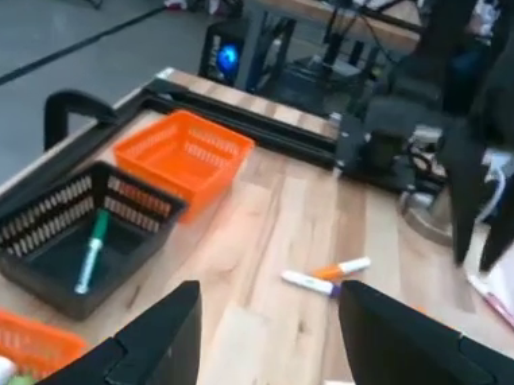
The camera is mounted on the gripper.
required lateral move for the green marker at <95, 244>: left
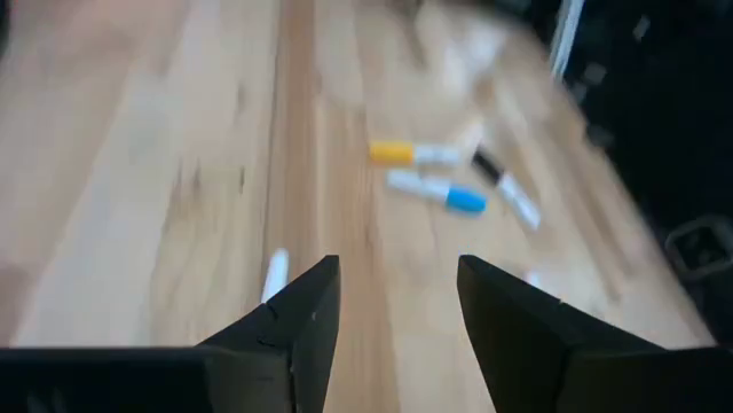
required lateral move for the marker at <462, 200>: right
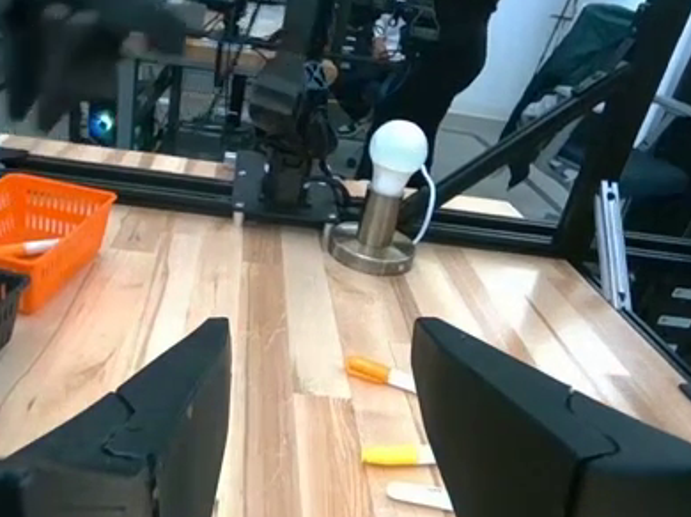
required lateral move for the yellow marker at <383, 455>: right
